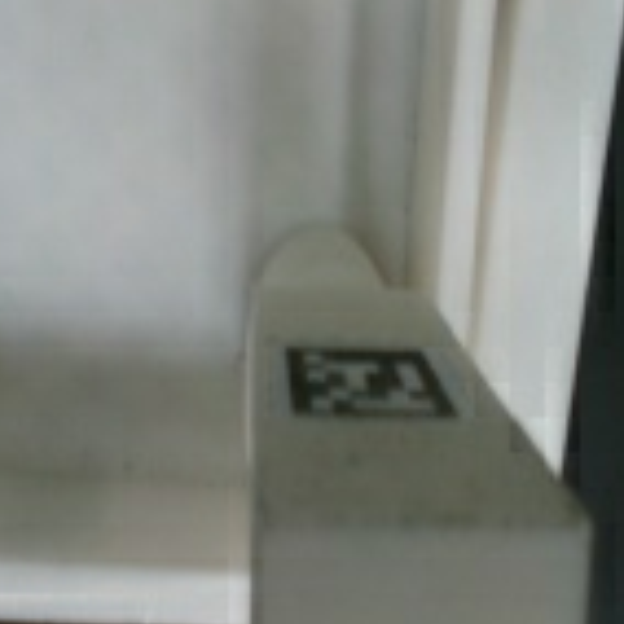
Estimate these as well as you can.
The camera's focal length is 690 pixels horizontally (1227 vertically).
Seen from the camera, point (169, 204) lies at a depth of 5.9 inches.
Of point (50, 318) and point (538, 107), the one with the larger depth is point (50, 318).
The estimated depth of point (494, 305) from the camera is 5.2 inches.
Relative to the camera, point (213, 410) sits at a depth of 6.1 inches.
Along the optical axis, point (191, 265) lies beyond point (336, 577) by 3.4 inches.
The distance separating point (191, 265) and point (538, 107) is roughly 2.9 inches.
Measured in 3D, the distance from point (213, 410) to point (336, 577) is 3.7 inches.
